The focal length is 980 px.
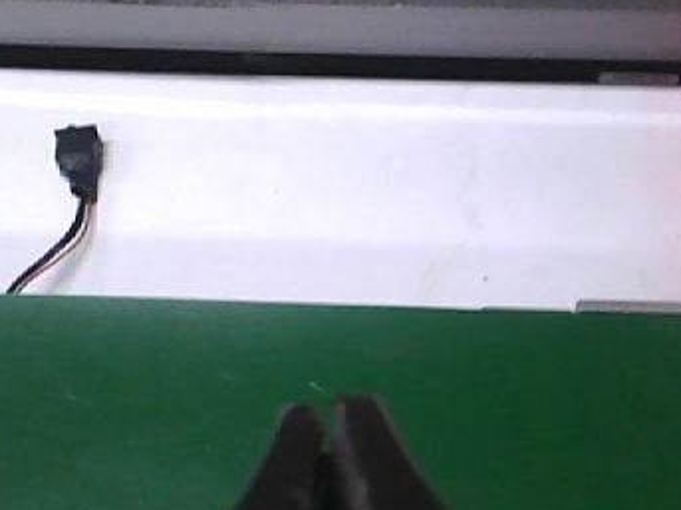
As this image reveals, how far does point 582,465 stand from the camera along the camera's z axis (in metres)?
0.32

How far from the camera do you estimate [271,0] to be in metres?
0.46

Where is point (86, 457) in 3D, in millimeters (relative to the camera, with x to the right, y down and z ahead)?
(-84, 67, 328)

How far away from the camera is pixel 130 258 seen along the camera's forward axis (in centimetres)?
45.0

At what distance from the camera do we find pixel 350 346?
343 millimetres

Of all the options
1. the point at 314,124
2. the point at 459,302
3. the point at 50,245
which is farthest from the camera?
the point at 314,124

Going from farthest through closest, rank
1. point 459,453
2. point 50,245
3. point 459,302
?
point 50,245, point 459,302, point 459,453

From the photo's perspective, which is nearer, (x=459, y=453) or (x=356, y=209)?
(x=459, y=453)

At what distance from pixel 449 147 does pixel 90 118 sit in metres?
0.18

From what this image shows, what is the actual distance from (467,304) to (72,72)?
0.25 metres

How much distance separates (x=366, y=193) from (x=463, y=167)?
0.05 meters

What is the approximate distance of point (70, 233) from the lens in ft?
1.48

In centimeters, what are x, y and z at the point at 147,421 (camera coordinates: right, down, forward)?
(-6.5, 5.6, 33.3)

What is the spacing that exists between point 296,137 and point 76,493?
0.726 feet

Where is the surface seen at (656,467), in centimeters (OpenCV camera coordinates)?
(10.0, 6.7, 31.6)

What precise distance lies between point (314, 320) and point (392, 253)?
0.339 feet

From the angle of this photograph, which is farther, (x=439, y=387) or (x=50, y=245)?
(x=50, y=245)

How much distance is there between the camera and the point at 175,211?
0.46m

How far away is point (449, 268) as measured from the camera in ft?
1.44

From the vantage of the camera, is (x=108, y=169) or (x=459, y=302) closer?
(x=459, y=302)

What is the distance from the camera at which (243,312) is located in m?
0.35

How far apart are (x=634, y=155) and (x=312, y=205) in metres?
0.15

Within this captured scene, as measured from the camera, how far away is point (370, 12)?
47.5 centimetres
